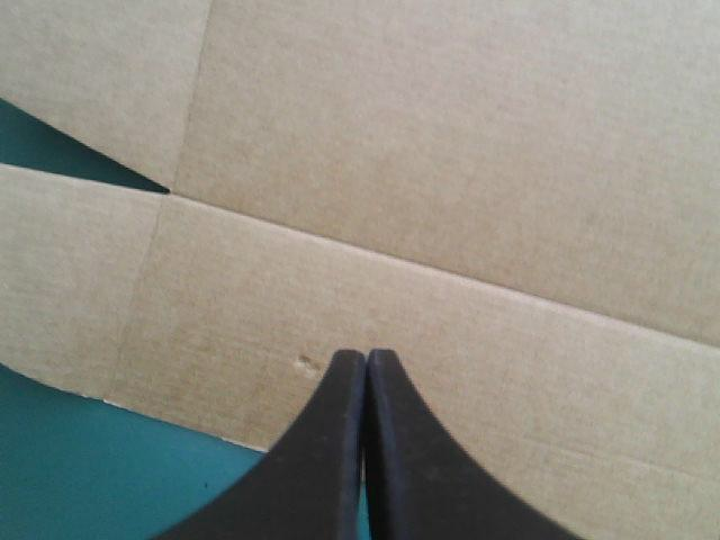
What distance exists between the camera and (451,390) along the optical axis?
25.7 centimetres

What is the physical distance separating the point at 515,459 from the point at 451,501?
20.7cm

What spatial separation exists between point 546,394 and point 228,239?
16.5 cm

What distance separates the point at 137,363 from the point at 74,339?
3.1 centimetres

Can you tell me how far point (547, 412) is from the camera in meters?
0.257

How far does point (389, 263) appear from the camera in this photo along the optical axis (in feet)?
0.866

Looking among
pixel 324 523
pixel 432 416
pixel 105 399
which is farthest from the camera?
pixel 105 399

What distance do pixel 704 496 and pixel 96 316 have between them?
289mm

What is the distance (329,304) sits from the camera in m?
0.261

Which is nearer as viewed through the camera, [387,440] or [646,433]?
[387,440]

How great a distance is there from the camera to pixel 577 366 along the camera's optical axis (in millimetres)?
260

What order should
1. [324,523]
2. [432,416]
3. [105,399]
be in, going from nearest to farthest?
[324,523] < [432,416] < [105,399]

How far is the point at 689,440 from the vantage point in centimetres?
25.7

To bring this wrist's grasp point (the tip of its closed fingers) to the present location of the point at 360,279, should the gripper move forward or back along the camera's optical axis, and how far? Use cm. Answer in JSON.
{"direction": "forward", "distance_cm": 14.0}

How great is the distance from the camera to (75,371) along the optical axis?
25.5 cm

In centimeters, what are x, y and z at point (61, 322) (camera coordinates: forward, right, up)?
(25.6, -13.6, -3.6)

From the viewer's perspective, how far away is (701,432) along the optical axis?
0.258 m

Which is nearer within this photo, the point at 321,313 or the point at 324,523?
the point at 324,523

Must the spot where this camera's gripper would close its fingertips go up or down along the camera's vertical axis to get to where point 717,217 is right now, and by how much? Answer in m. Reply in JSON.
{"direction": "up", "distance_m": 0.045}

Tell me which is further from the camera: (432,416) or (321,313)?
(321,313)

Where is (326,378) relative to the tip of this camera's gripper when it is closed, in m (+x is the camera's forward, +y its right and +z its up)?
(-0.019, -0.007, 0.007)

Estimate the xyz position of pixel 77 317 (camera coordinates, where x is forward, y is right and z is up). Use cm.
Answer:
(25.7, -12.9, -3.4)

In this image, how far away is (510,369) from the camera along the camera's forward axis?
25.9 cm

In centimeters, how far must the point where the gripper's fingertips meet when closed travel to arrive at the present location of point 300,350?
14.0

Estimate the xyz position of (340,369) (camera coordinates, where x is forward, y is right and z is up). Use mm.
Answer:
(107, -4, -24)

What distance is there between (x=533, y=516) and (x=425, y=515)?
1.2 centimetres

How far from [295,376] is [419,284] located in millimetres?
72
